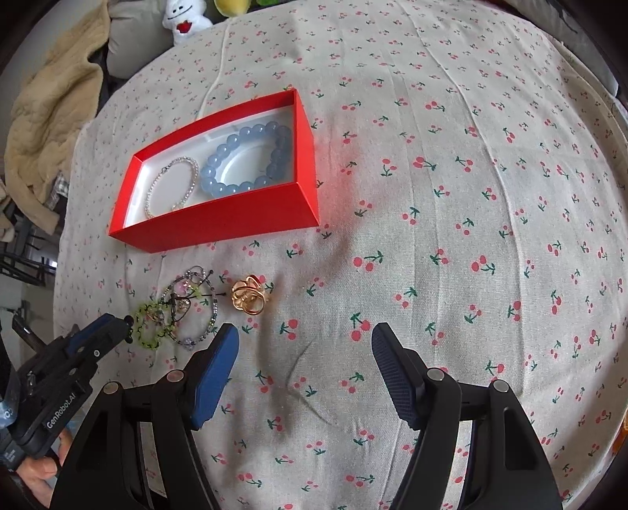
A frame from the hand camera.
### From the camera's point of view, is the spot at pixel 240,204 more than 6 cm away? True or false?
true

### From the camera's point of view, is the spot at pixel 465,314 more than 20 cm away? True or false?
false

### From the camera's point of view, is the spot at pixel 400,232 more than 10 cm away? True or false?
true

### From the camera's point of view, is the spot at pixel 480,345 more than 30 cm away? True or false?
false

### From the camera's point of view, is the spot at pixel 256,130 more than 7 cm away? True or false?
true

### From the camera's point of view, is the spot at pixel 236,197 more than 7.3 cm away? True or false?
true

